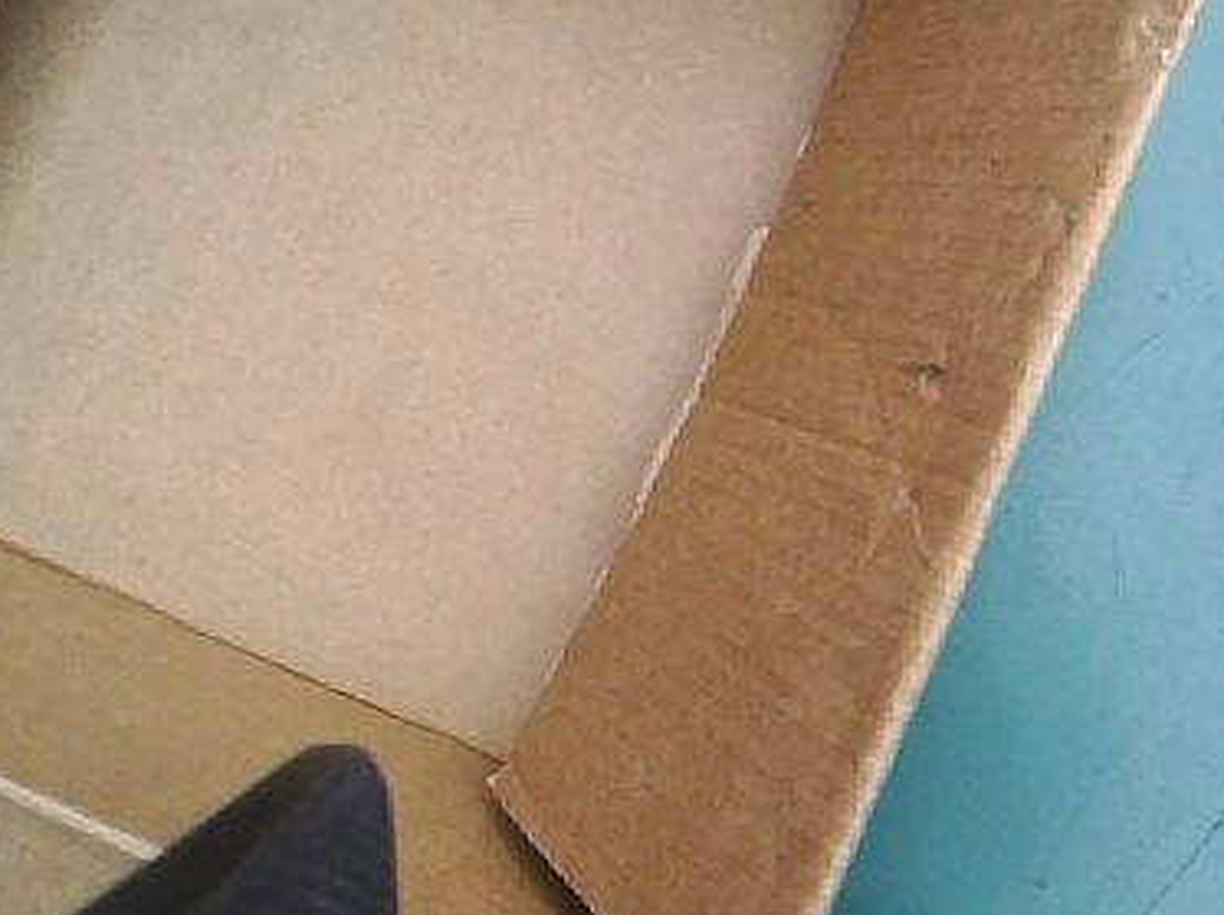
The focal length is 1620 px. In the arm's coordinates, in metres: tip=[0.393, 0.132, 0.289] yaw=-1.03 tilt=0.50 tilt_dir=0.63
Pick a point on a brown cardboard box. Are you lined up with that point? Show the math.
Brown cardboard box: pixel (451, 303)
Going straight down, the gripper lands at: (886, 782)
Gap right in the picture ≈ -0.094 m
Gap up in the picture ≈ 0.088 m
Picture right, in the arm's axes = (cos(yaw), sin(yaw)) = (cos(-1.03), sin(-1.03)) = (0.515, -0.857)
Picture up, in the arm's axes = (-sin(yaw), cos(yaw)) = (0.857, 0.515)
Move = gap right × picture right + gap up × picture up = -0.094 × (0.515, -0.857) + 0.088 × (0.857, 0.515) = (0.027, 0.126) m
Target = tip + move = (0.393, 0.132) + (0.027, 0.126) = (0.420, 0.258) m
Length of the move = √(0.027² + 0.126²) = 0.129 m
Lined up (within 0.02 m)? 0.129 ≥ 0.02, so no
